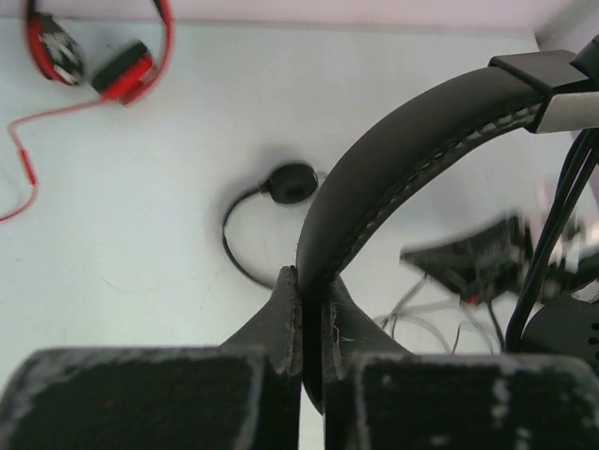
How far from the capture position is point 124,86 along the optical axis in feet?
1.721

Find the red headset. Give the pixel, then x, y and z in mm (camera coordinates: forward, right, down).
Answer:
[120, 74], at (513, -221, -186)

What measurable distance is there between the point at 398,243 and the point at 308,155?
0.644 ft

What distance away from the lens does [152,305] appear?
0.521 meters

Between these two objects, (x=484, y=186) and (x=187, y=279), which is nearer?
(x=187, y=279)

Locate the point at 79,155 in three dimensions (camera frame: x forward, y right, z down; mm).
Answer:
(547, -289, -91)

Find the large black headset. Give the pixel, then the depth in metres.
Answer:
(410, 139), 0.094 metres

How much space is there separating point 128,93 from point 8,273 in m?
0.261

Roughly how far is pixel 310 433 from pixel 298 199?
50.2cm

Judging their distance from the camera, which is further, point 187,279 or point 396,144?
point 187,279

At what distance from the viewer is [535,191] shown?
0.734m

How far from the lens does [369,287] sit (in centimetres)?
60.1

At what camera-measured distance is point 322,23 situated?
70.3cm

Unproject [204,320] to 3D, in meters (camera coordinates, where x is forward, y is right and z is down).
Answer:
(0.532, -0.122, 0.123)

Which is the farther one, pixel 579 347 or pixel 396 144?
pixel 579 347

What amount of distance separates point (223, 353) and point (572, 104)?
0.302ft

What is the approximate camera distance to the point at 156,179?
56.4 cm

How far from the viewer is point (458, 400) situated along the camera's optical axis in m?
0.031

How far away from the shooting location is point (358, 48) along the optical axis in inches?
28.08
